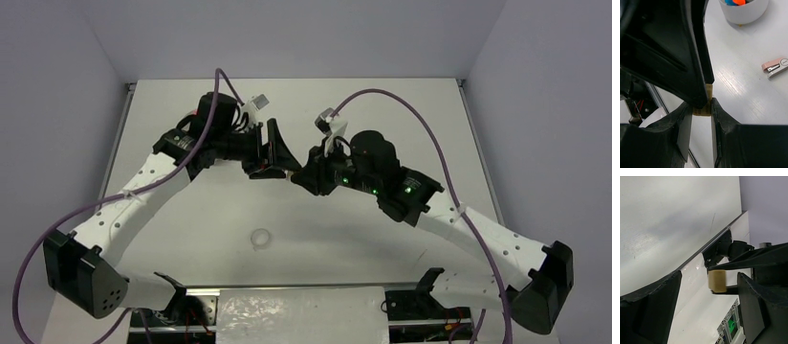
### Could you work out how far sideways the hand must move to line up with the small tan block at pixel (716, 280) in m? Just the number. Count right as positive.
0.009

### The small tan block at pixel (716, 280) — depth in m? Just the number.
0.141

